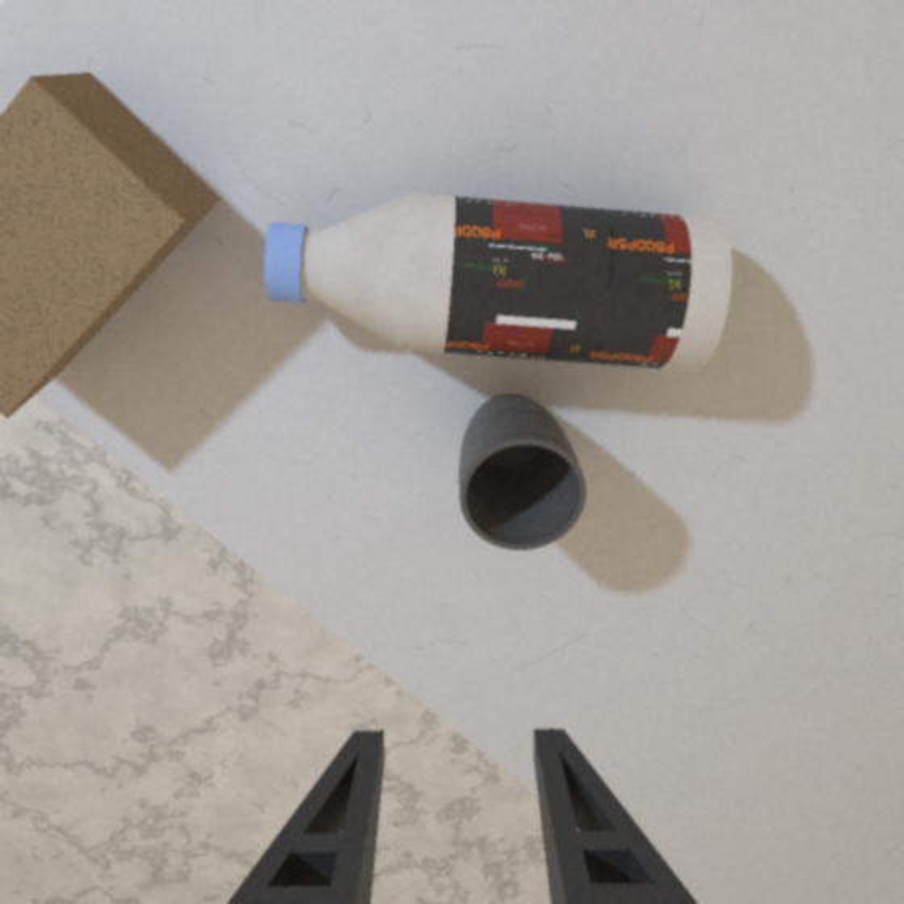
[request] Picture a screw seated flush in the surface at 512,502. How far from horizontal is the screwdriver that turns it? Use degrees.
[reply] 5
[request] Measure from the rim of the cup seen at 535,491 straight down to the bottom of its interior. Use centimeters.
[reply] 6
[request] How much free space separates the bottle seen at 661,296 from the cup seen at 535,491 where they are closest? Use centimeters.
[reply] 2
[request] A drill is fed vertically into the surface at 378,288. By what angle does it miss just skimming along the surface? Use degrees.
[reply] 63
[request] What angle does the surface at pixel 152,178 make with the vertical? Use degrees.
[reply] 1
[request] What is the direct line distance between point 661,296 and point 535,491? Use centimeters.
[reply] 11
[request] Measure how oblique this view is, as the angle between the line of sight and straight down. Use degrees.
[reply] 26
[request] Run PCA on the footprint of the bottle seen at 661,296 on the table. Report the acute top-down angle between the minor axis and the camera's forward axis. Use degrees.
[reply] 5
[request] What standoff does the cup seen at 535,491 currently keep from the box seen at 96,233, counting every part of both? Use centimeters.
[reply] 14
